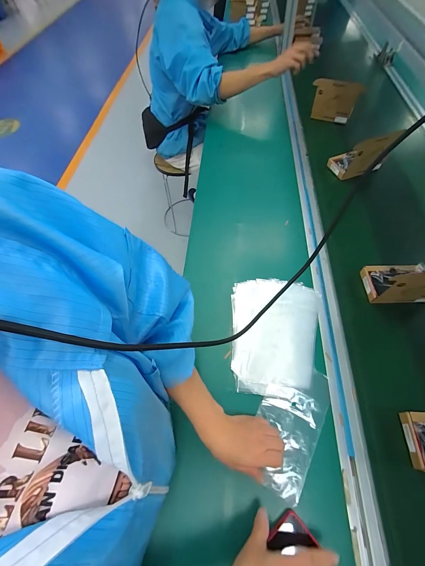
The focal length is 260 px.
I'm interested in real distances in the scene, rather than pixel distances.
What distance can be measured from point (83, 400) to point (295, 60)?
109.4 cm

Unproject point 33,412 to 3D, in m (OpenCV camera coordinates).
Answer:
(-0.109, 0.079, 0.158)

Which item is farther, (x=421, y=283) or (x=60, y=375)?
(x=421, y=283)

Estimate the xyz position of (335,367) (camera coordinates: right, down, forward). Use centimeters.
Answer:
(23.4, 16.0, 49.6)

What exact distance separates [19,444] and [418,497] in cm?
84.5

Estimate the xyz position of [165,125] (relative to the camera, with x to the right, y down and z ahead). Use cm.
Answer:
(-21.4, -71.2, 117.4)

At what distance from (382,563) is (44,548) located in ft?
1.526

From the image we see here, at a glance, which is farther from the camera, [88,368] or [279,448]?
[279,448]

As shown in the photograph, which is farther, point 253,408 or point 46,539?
point 253,408

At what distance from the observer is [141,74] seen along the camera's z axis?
118.4 cm

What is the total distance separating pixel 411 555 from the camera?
1.802 ft

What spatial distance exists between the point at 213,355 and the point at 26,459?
38.6cm

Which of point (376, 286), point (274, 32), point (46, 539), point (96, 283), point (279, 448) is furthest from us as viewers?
point (274, 32)

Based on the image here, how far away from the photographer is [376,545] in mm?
371

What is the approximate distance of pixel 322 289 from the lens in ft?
1.906

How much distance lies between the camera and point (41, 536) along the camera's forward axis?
0.457ft

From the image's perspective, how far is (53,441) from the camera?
157mm

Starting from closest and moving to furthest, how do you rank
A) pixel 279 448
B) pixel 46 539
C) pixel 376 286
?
1. pixel 46 539
2. pixel 279 448
3. pixel 376 286

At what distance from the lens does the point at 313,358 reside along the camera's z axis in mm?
492

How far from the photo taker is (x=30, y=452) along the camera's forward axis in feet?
0.485

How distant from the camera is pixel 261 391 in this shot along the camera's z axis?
0.463 metres

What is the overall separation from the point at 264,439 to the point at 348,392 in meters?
0.205

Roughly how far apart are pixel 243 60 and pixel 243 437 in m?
1.520
